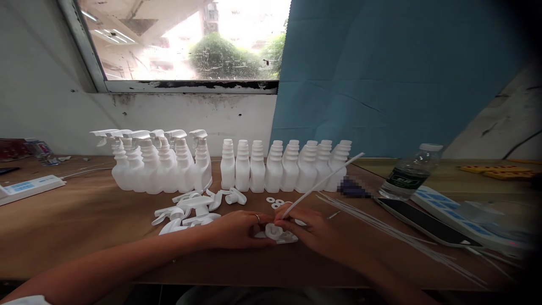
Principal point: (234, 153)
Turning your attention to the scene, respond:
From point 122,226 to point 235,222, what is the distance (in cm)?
27.0

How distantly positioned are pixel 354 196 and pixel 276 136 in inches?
17.01

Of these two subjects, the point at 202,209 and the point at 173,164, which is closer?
the point at 202,209

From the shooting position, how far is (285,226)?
0.231m

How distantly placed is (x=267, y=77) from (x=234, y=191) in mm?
662

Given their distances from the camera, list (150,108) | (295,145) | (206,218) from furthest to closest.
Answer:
(150,108)
(295,145)
(206,218)

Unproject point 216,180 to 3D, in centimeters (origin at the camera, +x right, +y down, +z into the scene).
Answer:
(-6.8, 14.0, 51.5)

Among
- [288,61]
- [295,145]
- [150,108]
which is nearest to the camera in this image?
[295,145]

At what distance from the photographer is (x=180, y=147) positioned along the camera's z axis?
38.5 centimetres

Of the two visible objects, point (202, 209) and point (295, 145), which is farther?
point (295, 145)

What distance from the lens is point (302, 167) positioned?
41.5 cm

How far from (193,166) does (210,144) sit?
34.6 cm

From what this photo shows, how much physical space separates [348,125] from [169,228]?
2.862 ft

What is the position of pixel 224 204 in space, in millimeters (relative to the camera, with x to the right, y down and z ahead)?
(-27, 193, 379)

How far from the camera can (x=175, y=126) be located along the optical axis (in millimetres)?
704

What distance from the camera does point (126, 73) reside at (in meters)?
2.073

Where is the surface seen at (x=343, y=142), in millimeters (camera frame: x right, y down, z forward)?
(326, -41, 400)

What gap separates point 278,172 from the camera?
1.355 ft

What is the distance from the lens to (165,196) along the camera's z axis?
43.1cm

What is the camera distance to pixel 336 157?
41.9 centimetres

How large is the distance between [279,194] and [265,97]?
1.786 feet

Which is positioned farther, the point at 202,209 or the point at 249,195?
the point at 249,195

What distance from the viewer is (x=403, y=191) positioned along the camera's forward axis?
40.9 cm
